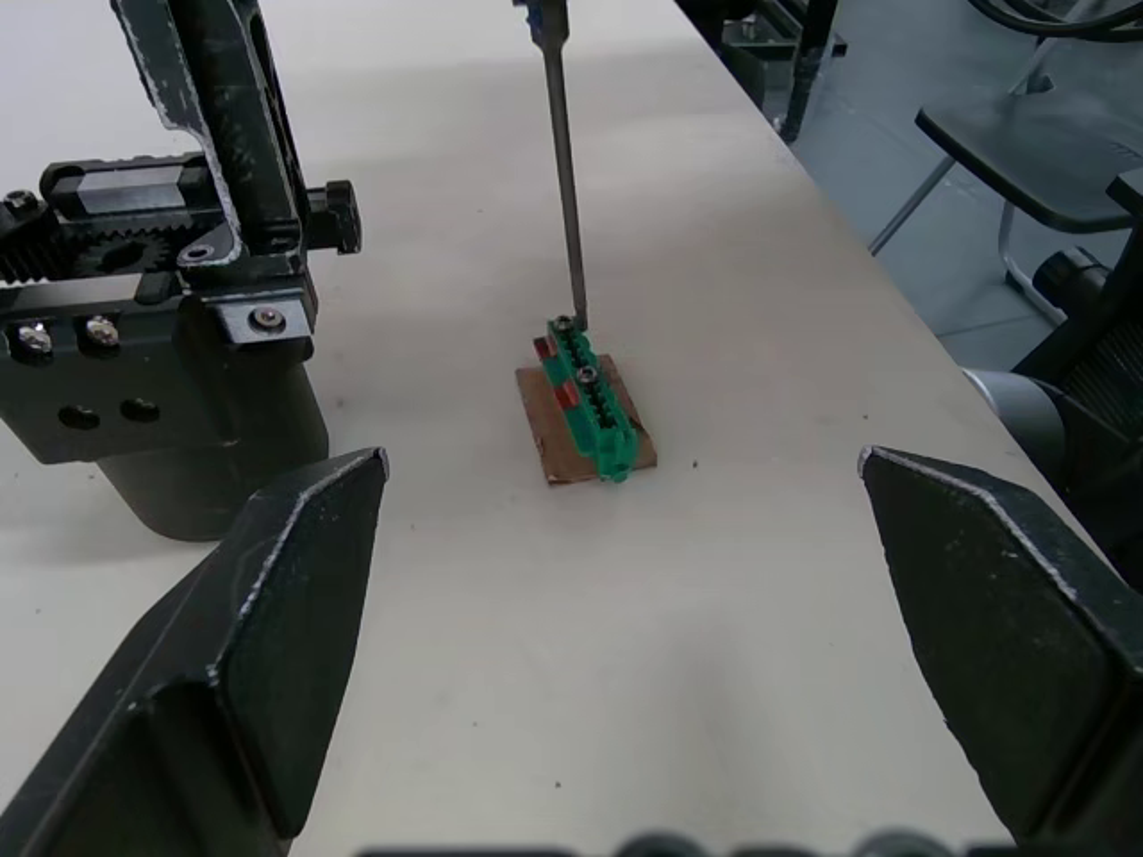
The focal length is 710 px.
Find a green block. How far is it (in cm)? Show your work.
Position in the image: (604, 436)
Endpoints: (564, 412), (612, 388)
Span in pixels = √((612 - 564)² + (412 - 388)²) = 54 px
Actual span ≈ 1.3 cm
Depth = focal length · actual span / span in pixels = 710 · 1.3 / 54 = 17.1 cm
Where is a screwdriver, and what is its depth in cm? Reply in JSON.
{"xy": [549, 40], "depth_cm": 12.2}
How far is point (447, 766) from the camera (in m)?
0.126
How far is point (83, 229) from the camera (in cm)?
13.4
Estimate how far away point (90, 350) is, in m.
0.108
